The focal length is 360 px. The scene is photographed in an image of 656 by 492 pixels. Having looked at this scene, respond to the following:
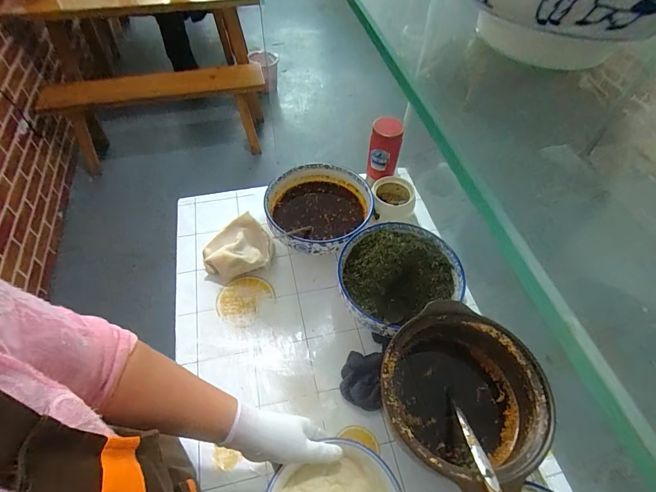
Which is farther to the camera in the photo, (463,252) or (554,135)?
(463,252)

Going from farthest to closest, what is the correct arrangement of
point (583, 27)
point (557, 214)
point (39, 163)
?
point (39, 163), point (557, 214), point (583, 27)

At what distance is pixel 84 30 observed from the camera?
1938mm

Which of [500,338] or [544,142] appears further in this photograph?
[544,142]

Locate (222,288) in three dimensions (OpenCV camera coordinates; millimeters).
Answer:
(-215, 86, 742)

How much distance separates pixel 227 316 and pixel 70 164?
61.30 inches

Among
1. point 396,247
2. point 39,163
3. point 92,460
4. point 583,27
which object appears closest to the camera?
point 583,27

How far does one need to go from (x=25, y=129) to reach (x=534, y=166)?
1.912m

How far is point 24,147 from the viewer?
149.4 centimetres

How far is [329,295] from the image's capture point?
738 millimetres

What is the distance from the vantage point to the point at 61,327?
0.303m

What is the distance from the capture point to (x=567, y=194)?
78.6 cm

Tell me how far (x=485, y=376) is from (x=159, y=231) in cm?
175.7

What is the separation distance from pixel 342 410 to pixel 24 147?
1685mm

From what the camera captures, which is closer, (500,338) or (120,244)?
(500,338)

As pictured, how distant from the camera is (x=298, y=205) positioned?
0.817 meters

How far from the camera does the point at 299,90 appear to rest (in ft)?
7.790

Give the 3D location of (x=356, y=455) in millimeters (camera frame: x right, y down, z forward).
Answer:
(39, 289, 502)

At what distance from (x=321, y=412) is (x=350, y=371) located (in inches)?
3.32

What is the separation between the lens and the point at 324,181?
2.786 feet

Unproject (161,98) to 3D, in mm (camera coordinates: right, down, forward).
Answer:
(-785, -695, 1720)

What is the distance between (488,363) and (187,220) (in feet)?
2.294

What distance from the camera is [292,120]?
93.24 inches
